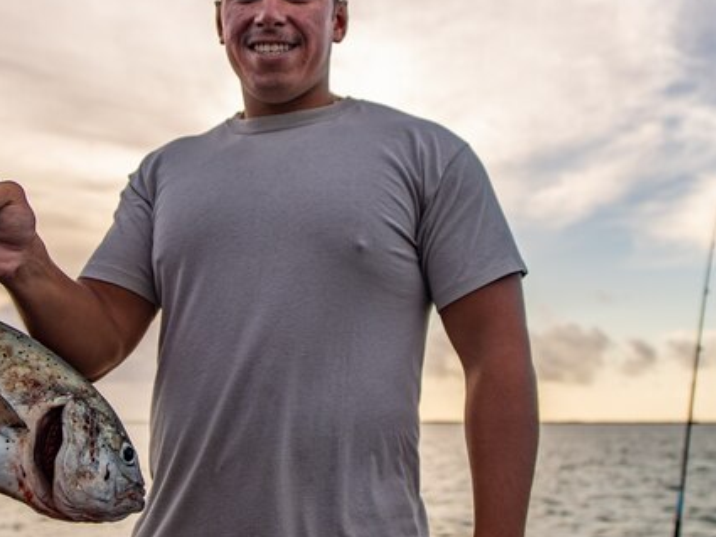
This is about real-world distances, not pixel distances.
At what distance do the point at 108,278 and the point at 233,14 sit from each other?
0.78 metres

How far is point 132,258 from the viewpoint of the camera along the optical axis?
2.83 m

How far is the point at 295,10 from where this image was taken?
2.63 metres

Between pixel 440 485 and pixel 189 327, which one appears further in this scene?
pixel 440 485

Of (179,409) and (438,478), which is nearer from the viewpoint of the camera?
(179,409)

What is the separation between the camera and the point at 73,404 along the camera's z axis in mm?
1997

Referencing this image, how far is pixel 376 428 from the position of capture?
2.42 m

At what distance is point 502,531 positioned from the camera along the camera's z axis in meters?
2.29

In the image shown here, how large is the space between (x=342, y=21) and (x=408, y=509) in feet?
4.40

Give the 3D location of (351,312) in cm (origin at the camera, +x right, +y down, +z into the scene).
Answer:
(-2, 10, 244)

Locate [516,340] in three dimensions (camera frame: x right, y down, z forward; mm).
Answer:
(360, 166, 2429)

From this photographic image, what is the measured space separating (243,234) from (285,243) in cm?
12

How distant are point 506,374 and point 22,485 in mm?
1096

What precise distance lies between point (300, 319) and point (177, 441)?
44 centimetres

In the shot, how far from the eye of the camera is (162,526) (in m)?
2.48

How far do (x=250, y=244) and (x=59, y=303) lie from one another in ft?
1.57

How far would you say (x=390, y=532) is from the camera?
7.90ft

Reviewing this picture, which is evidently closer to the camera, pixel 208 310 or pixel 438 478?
pixel 208 310

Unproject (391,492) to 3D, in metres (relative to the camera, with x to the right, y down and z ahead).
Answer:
(0.08, 0.52, 2.43)

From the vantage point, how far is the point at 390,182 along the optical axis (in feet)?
8.33

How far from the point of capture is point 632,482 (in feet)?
197
